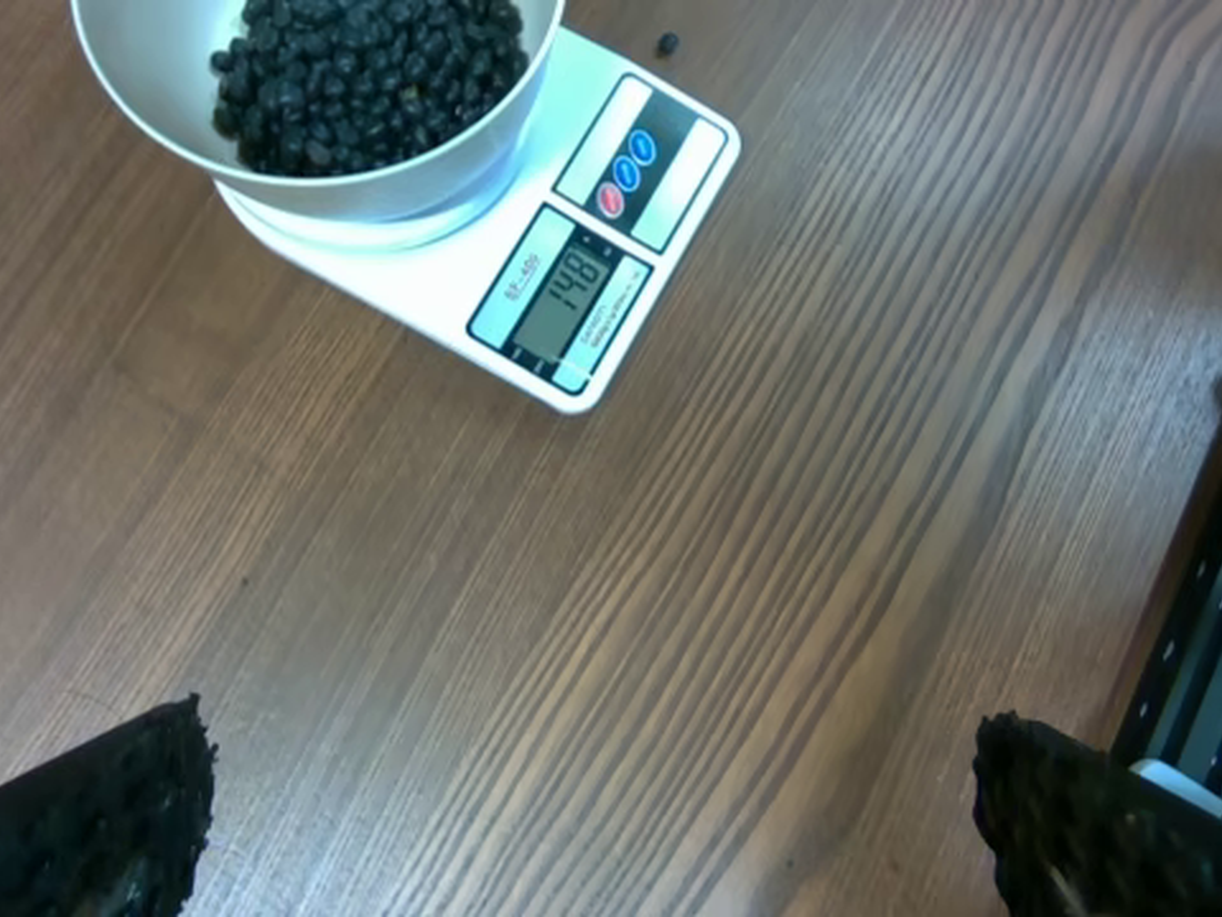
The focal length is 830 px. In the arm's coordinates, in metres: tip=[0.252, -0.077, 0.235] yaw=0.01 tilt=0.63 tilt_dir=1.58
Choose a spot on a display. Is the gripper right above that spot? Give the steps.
Display: pixel (579, 271)
Spot straight below the gripper: (608, 646)
Gap right in the image ≈ -0.014 m
Gap up in the image ≈ 0.157 m
Image right, in the arm's axes = (cos(yaw), sin(yaw)) = (cos(0.01), sin(0.01)) = (1.000, 0.010)
Image up, in the arm's axes = (-sin(yaw), cos(yaw)) = (-0.010, 1.000)
Move = gap right × image right + gap up × image up = -0.014 × (1.000, 0.010) + 0.157 × (-0.010, 1.000) = (-0.016, 0.157) m
New position = tip + move = (0.252, -0.077) + (-0.016, 0.157) = (0.236, 0.080) m
Distance to move = √((-0.016)² + 0.157²) = 0.158 m
Lined up (within 0.02 m)? 0.158 ≥ 0.02, so no
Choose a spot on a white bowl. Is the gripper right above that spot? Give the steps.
White bowl: pixel (148, 39)
Spot straight below the gripper: (608, 646)
Gap right in the image ≈ -0.169 m
Gap up in the image ≈ 0.216 m
Image right, in the arm's axes = (cos(yaw), sin(yaw)) = (cos(0.01), sin(0.01)) = (1.000, 0.010)
Image up, in the arm's axes = (-sin(yaw), cos(yaw)) = (-0.010, 1.000)
Move = gap right × image right + gap up × image up = -0.169 × (1.000, 0.010) + 0.216 × (-0.010, 1.000) = (-0.171, 0.214) m
New position = tip + move = (0.252, -0.077) + (-0.171, 0.214) = (0.081, 0.137) m
Distance to move = √((-0.171)² + 0.214²) = 0.274 m
Lined up (within 0.02 m)? 0.274 ≥ 0.02, so no
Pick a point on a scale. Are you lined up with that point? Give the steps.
Scale: pixel (523, 276)
Spot straight below the gripper: (608, 646)
Gap right in the image ≈ -0.037 m
Gap up in the image ≈ 0.152 m
Image right, in the arm's axes = (cos(yaw), sin(yaw)) = (cos(0.01), sin(0.01)) = (1.000, 0.010)
Image up, in the arm's axes = (-sin(yaw), cos(yaw)) = (-0.010, 1.000)
Move = gap right × image right + gap up × image up = -0.037 × (1.000, 0.010) + 0.152 × (-0.010, 1.000) = (-0.039, 0.152) m
New position = tip + move = (0.252, -0.077) + (-0.039, 0.152) = (0.213, 0.075) m
Distance to move = √((-0.039)² + 0.152²) = 0.157 m
Lined up (within 0.02 m)? 0.157 ≥ 0.02, so no
